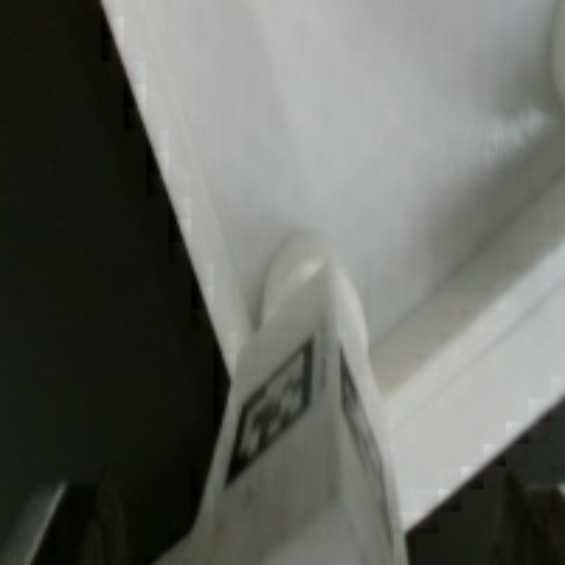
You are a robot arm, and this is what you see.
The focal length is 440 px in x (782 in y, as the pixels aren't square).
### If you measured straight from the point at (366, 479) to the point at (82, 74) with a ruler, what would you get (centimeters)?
It's about 12.3 cm.

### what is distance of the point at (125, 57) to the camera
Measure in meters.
Its depth is about 0.125 m.

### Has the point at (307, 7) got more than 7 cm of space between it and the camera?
yes

